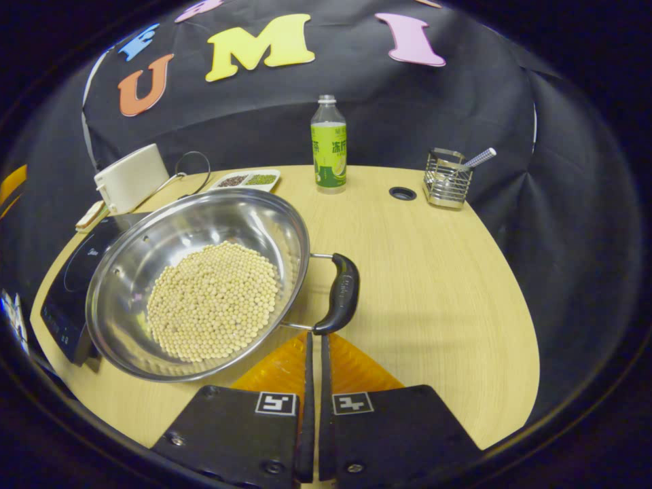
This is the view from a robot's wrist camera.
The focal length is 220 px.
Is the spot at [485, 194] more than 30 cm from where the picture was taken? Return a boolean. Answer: True
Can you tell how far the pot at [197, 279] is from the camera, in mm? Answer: 235 mm
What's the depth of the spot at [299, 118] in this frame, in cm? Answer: 54 cm
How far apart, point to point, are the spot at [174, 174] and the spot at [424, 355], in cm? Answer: 94 cm
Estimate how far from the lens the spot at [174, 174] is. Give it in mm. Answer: 660 mm
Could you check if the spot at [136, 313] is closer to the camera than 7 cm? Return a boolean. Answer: False
